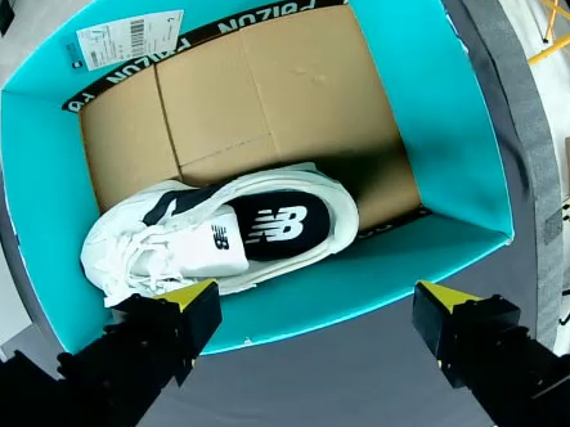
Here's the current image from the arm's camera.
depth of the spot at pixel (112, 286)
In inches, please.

About 7.8 in

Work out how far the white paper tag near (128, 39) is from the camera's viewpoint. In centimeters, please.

About 19.6 cm

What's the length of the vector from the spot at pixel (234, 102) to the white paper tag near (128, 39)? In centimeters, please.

About 14.4 cm

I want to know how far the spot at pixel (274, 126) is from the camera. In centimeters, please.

About 28.4 cm

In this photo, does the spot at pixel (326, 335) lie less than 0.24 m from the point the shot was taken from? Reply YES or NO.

NO

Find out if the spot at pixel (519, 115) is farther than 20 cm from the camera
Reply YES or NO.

YES

